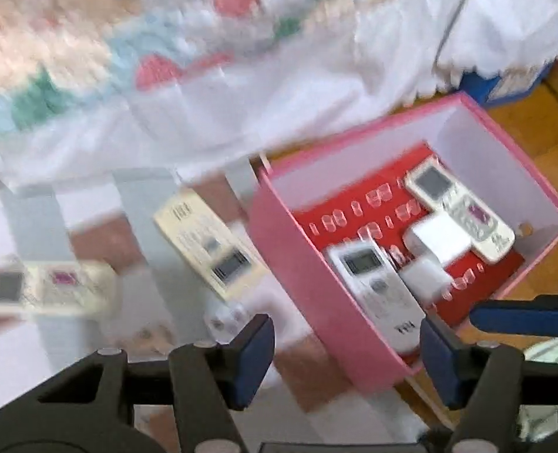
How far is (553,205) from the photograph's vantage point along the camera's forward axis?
0.425 metres

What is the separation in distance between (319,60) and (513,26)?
27.9 centimetres

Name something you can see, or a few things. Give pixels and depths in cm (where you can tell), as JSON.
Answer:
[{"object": "flowered quilt", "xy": [102, 6], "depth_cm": 31.0}, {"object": "white TCL remote", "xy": [372, 283], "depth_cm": 40.4}, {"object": "small white remote", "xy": [229, 321]}, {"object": "pink box", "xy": [313, 311], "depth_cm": 39.3}]

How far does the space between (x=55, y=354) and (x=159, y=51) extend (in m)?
0.297

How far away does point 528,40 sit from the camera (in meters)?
0.490

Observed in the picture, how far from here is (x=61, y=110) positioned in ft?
1.236

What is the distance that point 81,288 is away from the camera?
391mm

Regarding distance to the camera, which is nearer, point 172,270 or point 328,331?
point 328,331

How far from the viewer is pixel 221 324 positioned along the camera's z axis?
16.02 inches

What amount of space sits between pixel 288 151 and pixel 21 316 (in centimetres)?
35.9

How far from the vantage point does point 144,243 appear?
443 mm

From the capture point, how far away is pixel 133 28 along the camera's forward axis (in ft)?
1.114

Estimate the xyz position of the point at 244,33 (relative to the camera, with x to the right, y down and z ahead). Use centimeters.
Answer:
(-3.6, -17.6, 37.6)

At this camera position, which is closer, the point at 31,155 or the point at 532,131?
the point at 31,155

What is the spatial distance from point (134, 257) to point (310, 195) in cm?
19.5

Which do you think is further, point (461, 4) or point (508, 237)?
point (461, 4)

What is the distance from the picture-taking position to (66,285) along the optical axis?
390mm

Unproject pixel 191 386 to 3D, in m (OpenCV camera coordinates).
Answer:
(-0.019, 0.033, 0.085)
